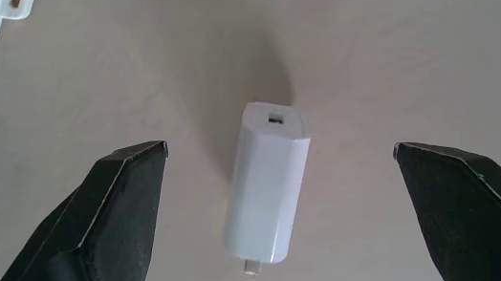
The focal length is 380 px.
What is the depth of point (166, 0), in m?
0.141
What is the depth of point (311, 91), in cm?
14.9
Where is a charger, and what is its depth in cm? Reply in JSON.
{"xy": [267, 180], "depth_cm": 12.3}
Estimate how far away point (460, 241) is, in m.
0.077
